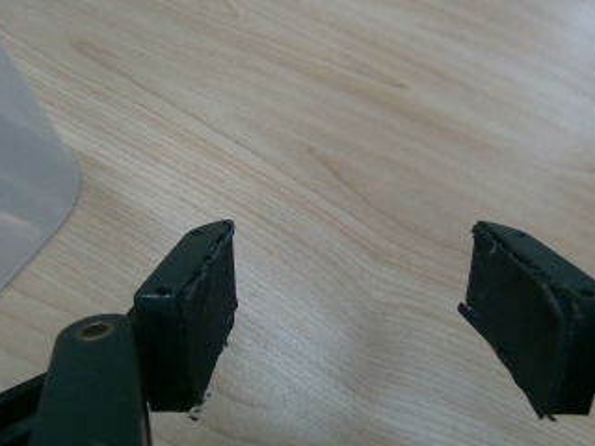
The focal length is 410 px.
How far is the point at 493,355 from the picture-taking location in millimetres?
141

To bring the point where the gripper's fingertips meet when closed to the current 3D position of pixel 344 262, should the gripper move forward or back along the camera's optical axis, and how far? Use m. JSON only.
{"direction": "forward", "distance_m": 0.041}

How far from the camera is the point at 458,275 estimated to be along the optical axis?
15.4cm

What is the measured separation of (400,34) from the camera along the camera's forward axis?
210mm

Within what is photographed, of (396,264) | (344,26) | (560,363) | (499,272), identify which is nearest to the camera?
(560,363)

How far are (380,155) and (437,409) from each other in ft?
0.336

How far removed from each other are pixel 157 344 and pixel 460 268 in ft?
0.400

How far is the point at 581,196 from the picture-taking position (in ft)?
0.572

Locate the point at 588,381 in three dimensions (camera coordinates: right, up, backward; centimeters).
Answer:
(5.1, -2.8, -6.8)

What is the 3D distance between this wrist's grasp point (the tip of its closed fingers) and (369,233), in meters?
0.049

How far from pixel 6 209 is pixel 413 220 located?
0.152 m

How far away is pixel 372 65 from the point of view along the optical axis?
199 mm

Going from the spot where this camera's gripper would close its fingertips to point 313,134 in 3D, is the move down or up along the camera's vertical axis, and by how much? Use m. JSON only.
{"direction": "up", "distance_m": 0.045}

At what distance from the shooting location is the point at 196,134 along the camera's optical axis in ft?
0.566

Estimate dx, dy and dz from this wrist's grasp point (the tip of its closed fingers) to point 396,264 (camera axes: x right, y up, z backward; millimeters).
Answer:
(24, -10, -42)

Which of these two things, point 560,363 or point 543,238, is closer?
point 560,363

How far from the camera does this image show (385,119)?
184 millimetres

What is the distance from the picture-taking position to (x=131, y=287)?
0.143 m

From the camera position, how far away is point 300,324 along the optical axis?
14.1cm

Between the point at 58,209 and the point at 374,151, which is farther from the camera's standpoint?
the point at 374,151

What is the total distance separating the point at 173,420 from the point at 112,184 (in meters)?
0.089

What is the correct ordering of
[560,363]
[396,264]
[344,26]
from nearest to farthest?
1. [560,363]
2. [396,264]
3. [344,26]

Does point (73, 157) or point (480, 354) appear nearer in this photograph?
point (480, 354)

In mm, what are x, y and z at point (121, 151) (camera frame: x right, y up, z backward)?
(-70, 29, -166)

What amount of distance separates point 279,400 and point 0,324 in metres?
0.093

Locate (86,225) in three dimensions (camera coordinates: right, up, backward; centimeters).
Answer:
(-7.7, -0.1, -15.1)
